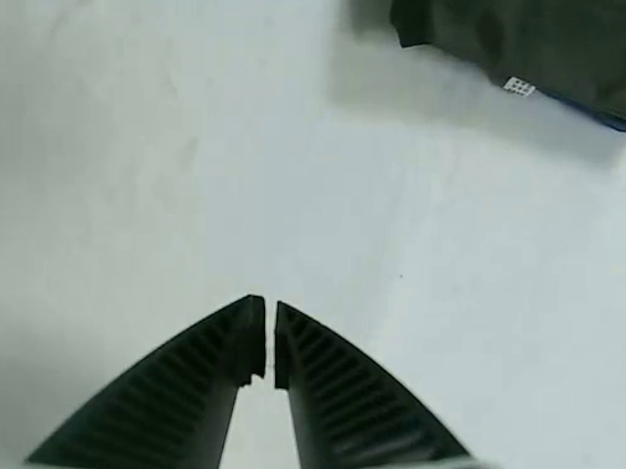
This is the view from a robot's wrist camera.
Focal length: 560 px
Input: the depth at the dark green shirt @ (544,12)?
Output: 24.9 cm
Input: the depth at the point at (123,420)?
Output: 9.1 cm
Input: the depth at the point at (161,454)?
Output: 8.4 cm
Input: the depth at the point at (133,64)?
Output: 25.9 cm
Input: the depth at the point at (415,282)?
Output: 28.0 cm
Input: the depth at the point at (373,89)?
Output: 28.0 cm
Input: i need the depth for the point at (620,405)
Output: 29.8 cm
